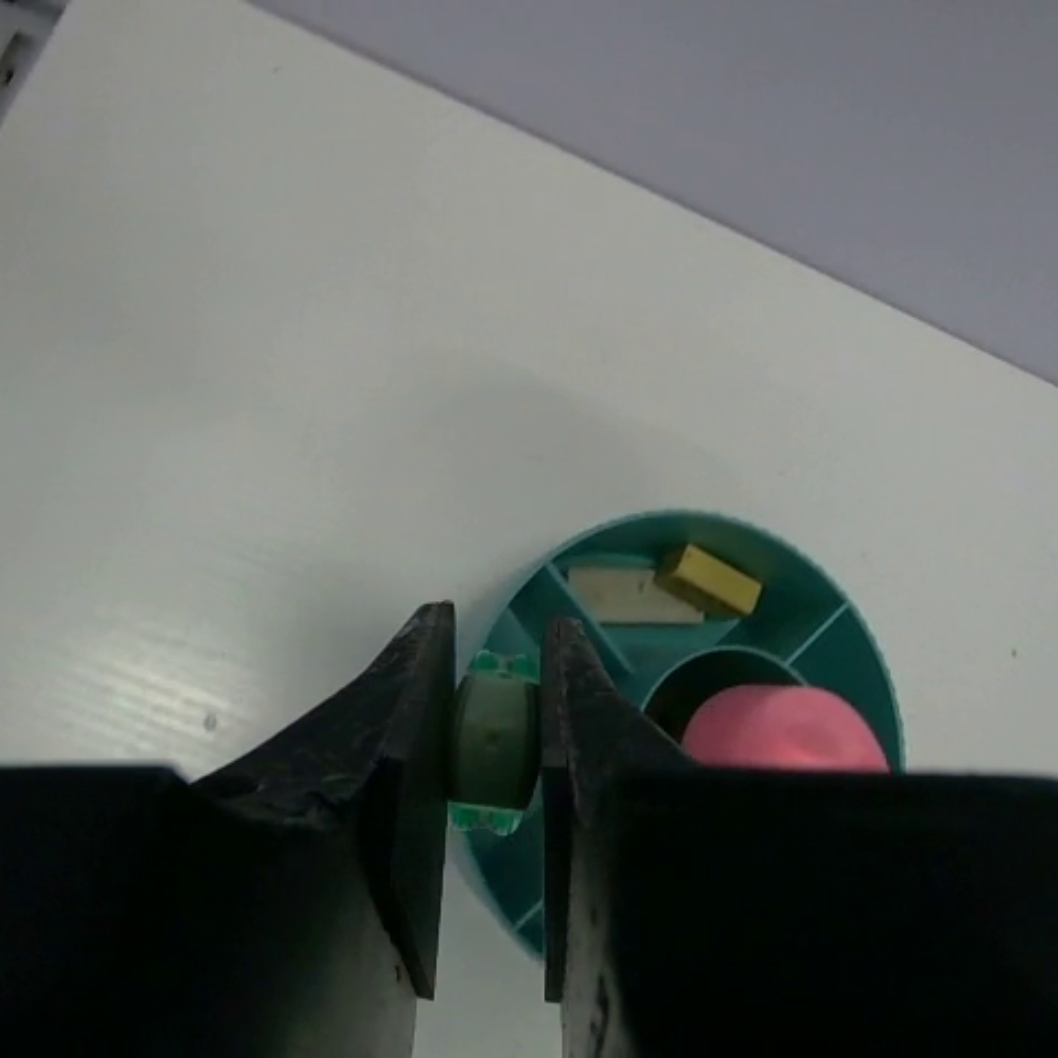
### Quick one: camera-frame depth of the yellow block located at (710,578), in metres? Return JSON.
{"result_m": 0.309}

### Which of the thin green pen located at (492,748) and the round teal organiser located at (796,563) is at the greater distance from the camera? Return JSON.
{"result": "round teal organiser"}

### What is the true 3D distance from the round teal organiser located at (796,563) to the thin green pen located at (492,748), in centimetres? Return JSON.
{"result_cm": 19.4}

